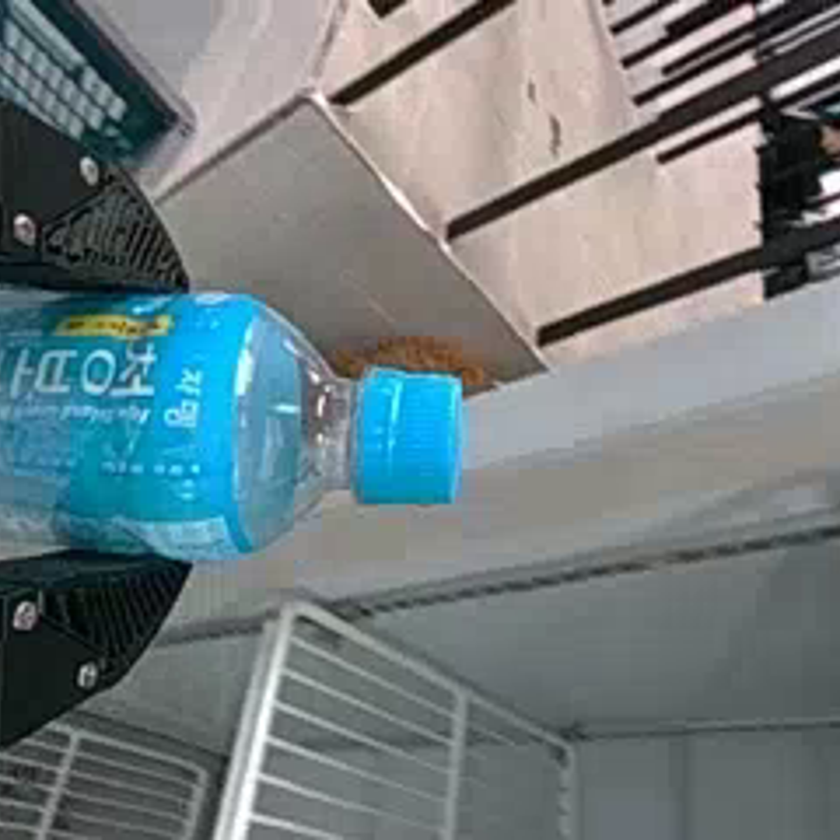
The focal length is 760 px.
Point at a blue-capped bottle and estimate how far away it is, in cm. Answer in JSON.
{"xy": [138, 421], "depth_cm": 15.8}
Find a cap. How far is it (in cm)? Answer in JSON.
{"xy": [407, 470], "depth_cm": 17.2}
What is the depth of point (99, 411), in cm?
16.0
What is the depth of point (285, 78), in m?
1.041
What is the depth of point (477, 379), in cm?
135.0
